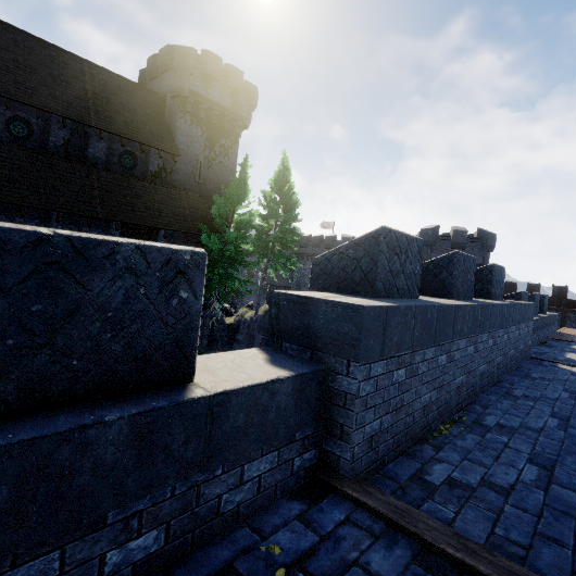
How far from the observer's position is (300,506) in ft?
9.94

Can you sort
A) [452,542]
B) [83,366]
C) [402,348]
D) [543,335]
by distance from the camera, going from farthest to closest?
1. [543,335]
2. [402,348]
3. [452,542]
4. [83,366]

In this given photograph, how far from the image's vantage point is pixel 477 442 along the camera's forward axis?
444cm

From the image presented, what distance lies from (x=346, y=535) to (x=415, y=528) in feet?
1.74

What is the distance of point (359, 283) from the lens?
4782mm

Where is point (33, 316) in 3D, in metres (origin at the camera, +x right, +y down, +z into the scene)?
(-1.33, 0.14, 1.94)

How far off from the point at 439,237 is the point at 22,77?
111 ft

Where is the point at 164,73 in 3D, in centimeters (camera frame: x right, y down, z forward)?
(-1001, -1762, 2811)

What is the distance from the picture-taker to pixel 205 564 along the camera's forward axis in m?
2.40

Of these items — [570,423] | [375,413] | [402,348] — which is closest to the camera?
[375,413]

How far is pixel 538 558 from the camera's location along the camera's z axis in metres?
2.60

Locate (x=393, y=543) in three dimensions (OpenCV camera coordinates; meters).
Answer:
(0.80, 1.89, 2.66)

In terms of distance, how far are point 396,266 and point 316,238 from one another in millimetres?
48731

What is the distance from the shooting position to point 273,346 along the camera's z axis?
4006 millimetres

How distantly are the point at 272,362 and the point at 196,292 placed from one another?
3.84 ft

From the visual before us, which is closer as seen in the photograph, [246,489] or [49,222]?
[246,489]

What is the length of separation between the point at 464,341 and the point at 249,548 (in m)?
4.34

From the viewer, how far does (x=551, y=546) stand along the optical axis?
272 centimetres

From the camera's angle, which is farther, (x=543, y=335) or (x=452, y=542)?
(x=543, y=335)

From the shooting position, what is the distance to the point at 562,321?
29.1 meters

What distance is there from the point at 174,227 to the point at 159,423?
77.9 feet

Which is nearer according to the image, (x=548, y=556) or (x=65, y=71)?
(x=548, y=556)

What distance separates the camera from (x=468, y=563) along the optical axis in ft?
7.96
